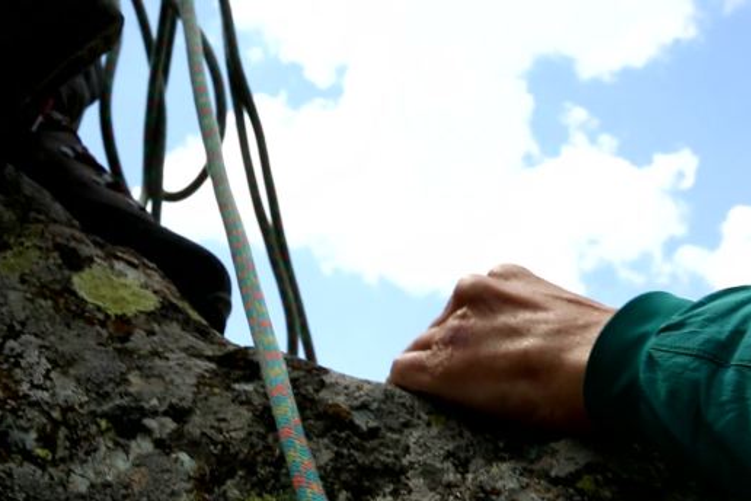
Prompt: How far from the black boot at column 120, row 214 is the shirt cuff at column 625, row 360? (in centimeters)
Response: 47.2 cm.

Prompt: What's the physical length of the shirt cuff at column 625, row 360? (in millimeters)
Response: 89 mm.

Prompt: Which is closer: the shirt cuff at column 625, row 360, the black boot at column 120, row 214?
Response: The shirt cuff.

